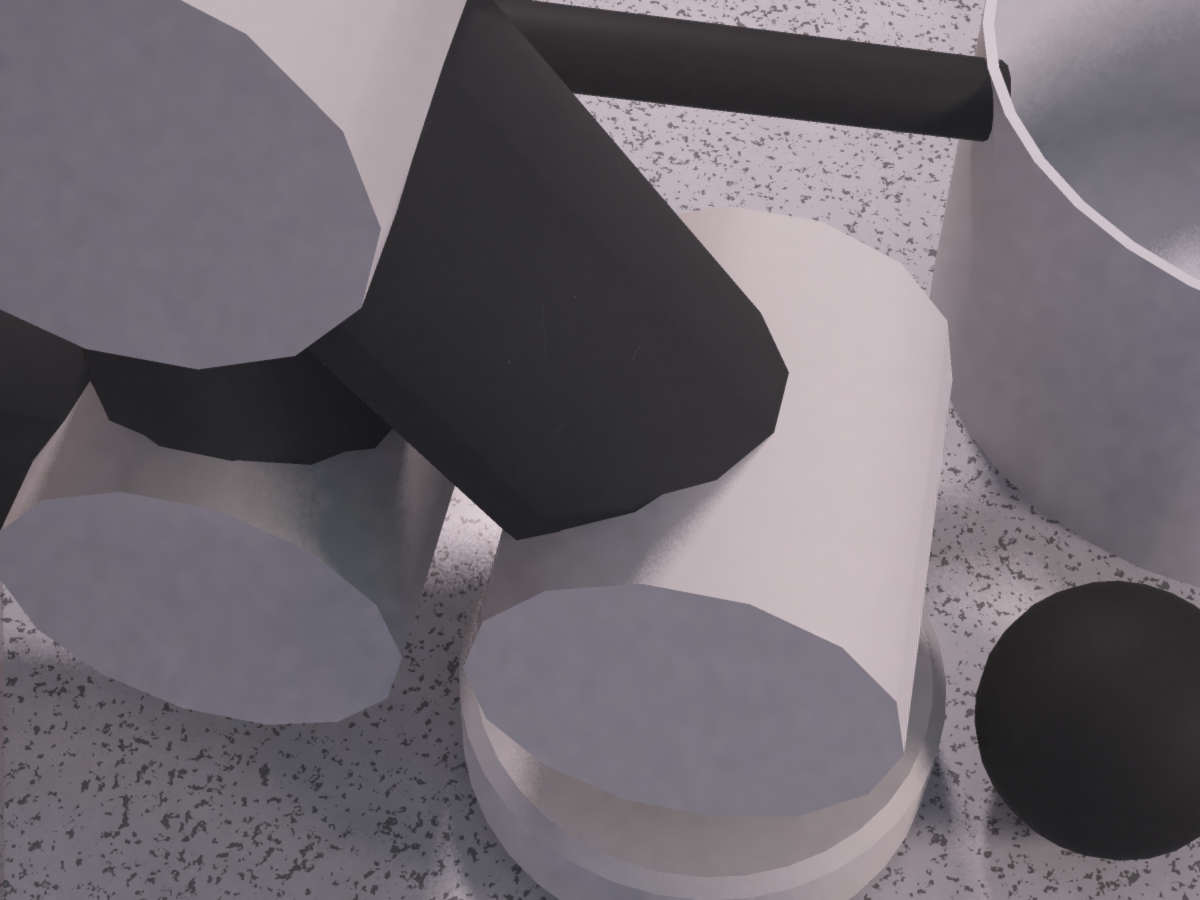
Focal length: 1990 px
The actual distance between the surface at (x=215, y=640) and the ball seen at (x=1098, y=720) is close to 20.6 cm.
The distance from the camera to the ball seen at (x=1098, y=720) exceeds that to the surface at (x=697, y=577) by 7.9 cm.
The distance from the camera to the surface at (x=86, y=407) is 43.8 cm.
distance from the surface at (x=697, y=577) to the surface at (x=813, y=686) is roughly 3.7 cm
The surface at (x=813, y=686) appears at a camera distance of 40.2 cm.
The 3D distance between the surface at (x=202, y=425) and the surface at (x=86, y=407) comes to 4.2 cm.
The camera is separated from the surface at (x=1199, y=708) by 46.5 cm.
